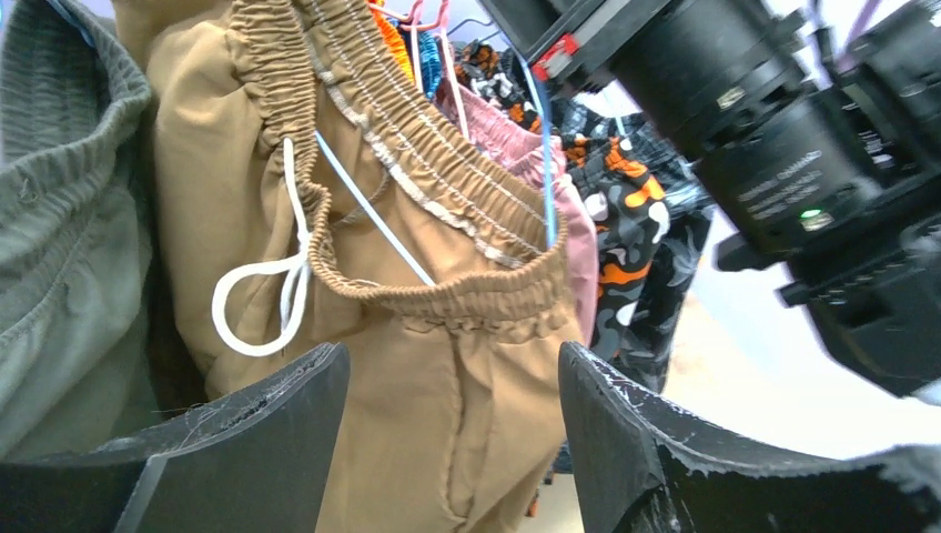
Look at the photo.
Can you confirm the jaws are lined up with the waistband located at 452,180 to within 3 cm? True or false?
false
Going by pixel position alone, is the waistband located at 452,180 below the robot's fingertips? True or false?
false
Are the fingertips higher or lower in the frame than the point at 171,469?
higher
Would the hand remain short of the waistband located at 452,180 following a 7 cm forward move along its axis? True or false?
true
